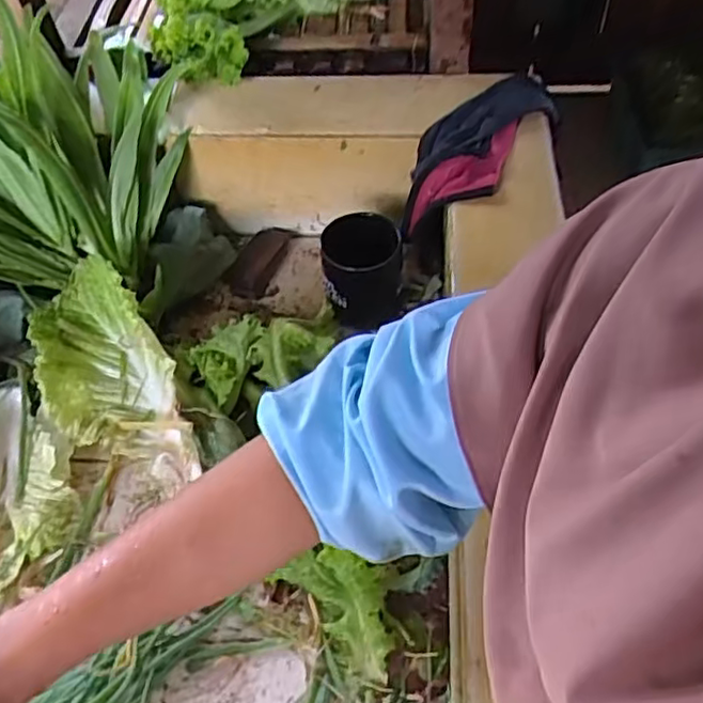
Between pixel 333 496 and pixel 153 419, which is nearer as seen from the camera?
pixel 333 496

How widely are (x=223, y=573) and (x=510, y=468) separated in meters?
0.19

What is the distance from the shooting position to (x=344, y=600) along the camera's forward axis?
54.7 cm

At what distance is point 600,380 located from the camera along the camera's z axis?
0.837 feet

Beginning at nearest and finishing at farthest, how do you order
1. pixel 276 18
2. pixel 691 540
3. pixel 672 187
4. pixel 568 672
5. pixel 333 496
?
pixel 691 540 → pixel 568 672 → pixel 672 187 → pixel 333 496 → pixel 276 18

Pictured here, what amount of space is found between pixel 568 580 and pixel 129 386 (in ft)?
1.71

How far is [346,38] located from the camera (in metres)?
0.74

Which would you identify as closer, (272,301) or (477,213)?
(477,213)

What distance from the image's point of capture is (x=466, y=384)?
1.010 feet

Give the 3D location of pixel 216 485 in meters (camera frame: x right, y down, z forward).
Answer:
(-0.078, 0.077, 0.399)

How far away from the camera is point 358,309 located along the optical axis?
2.330ft

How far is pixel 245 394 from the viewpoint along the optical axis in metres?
0.67

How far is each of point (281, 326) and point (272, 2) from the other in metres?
0.38

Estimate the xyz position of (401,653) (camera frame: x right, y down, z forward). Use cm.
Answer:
(3.7, 22.6, 51.9)

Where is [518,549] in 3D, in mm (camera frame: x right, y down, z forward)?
(72, 85, 297)

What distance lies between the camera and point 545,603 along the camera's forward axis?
0.825ft

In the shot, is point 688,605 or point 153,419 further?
point 153,419

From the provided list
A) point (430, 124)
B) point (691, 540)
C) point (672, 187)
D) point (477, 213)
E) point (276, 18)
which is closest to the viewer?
point (691, 540)

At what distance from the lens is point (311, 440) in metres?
0.38

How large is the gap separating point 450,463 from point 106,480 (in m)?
0.39

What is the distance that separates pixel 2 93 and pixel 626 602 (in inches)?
25.84

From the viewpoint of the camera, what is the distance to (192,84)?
728 millimetres

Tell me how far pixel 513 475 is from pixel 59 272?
1.864ft
